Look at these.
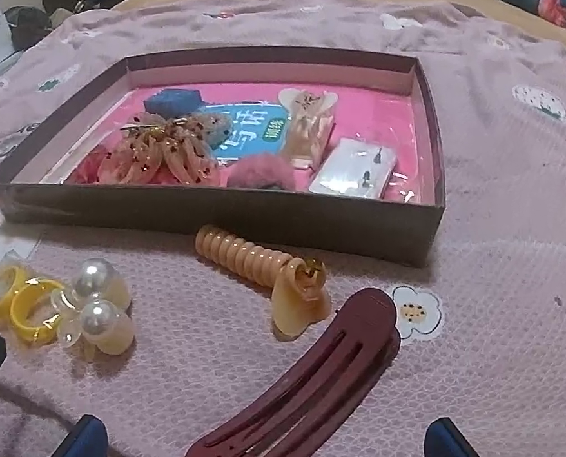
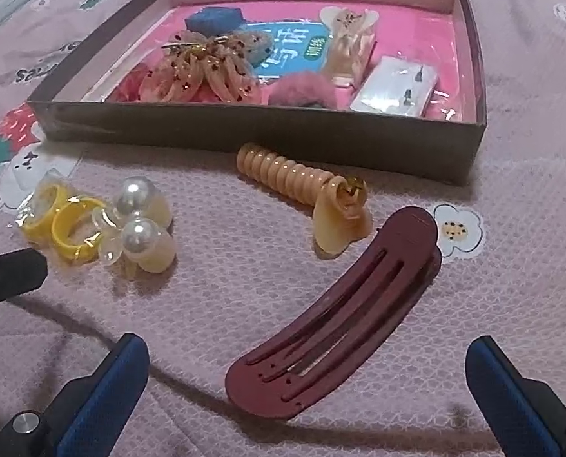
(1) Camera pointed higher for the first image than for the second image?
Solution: Yes.
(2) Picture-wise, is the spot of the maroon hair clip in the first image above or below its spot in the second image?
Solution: Below.
